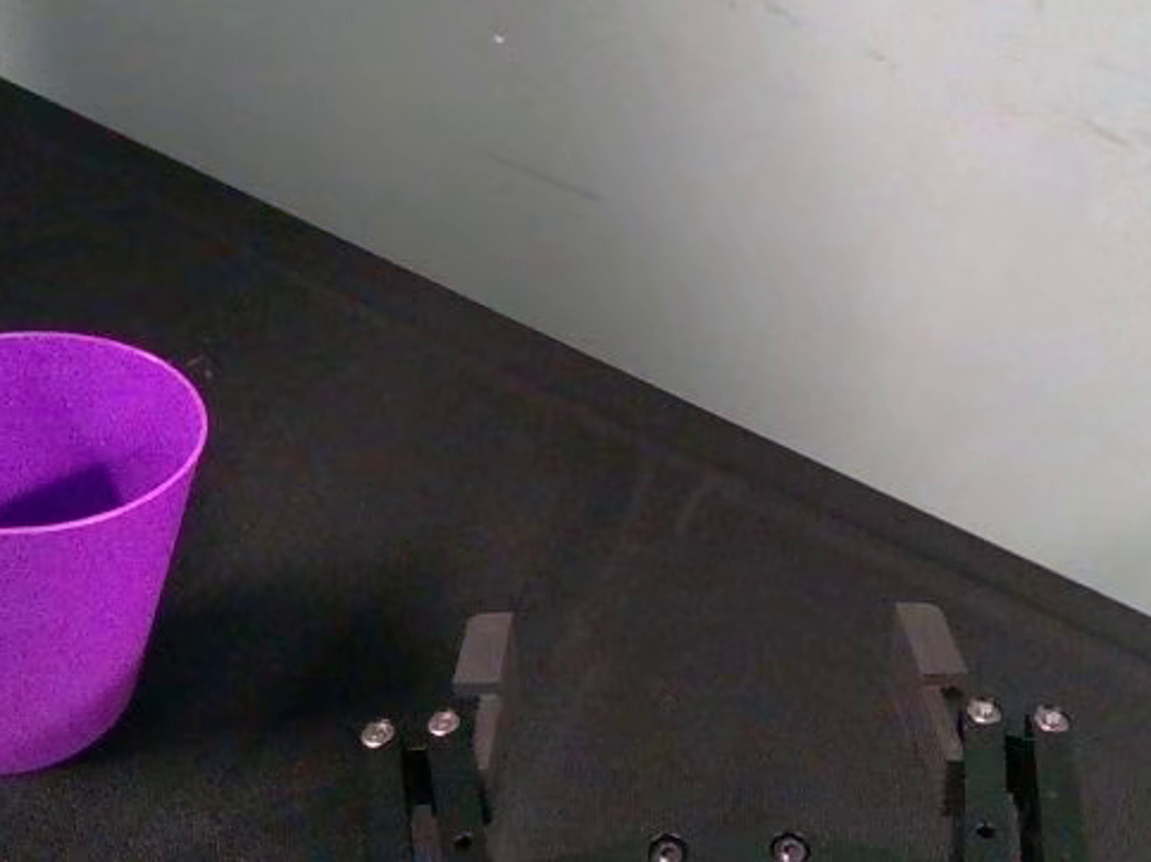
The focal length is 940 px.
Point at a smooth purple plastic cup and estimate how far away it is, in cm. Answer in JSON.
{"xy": [39, 453], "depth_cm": 22.4}
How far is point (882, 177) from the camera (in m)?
0.66
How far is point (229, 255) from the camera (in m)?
0.41
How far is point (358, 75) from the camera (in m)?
0.76
